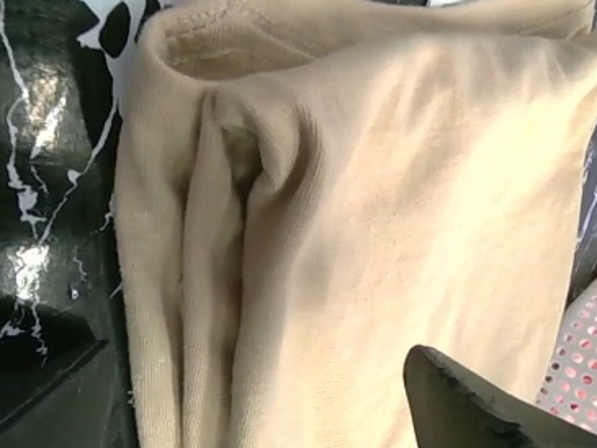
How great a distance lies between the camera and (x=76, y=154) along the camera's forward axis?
0.413 ft

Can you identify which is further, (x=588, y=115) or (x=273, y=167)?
(x=588, y=115)

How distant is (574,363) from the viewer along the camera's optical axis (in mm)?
457

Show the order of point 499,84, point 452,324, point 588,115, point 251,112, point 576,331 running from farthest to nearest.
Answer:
point 576,331 > point 588,115 > point 452,324 > point 499,84 > point 251,112

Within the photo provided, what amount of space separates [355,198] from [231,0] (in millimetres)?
53

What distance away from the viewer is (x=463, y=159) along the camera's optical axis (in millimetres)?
189

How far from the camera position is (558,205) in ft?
0.91

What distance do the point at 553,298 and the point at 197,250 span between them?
0.21 metres

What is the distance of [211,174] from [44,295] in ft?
0.14

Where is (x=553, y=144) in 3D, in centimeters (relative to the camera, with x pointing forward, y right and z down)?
(25.0, 9.6, -3.0)

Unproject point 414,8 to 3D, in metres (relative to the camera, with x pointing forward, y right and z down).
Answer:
(0.183, 0.032, -0.059)

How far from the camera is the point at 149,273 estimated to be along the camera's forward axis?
13.8 centimetres

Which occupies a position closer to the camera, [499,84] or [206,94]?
[206,94]

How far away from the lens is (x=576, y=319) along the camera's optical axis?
1.550ft

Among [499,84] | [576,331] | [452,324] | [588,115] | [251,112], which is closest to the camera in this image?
[251,112]

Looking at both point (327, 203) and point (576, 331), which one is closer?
point (327, 203)

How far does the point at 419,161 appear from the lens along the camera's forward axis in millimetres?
174

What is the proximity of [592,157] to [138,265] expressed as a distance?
34.3cm

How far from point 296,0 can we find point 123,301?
79mm

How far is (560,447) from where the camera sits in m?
0.09

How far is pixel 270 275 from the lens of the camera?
141 mm

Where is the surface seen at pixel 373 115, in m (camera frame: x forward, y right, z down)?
(0.150, 0.017, -0.025)

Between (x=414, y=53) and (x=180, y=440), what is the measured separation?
117 mm
